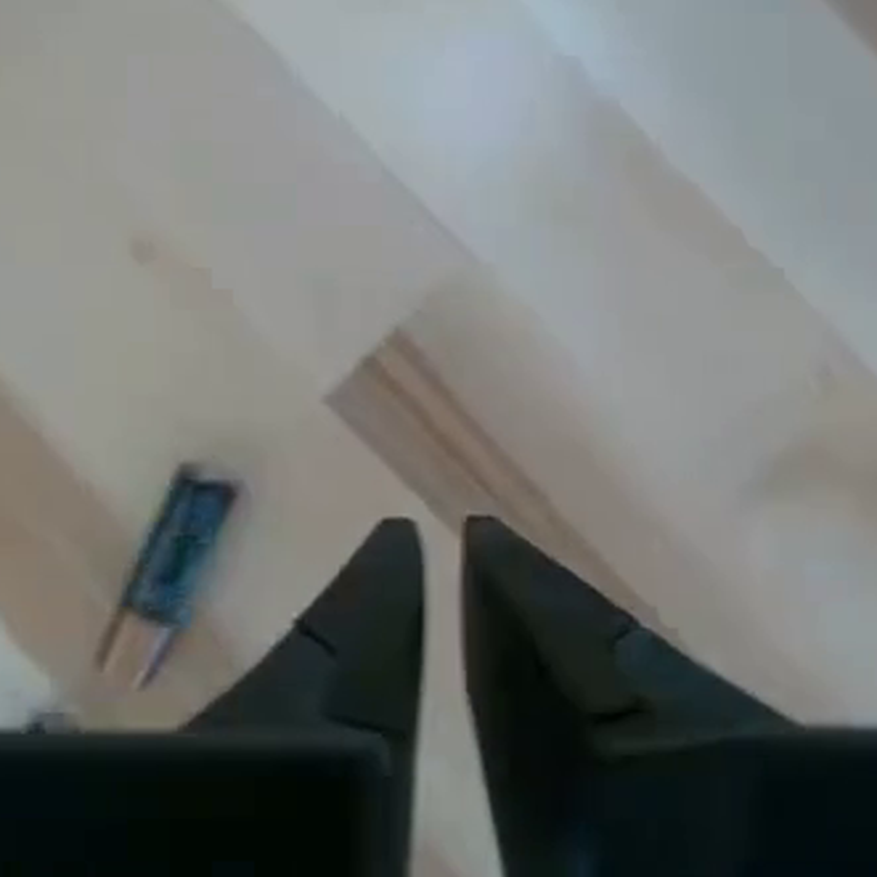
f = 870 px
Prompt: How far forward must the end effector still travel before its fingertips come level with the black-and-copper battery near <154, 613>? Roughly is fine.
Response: 7 cm

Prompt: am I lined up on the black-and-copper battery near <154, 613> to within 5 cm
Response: No

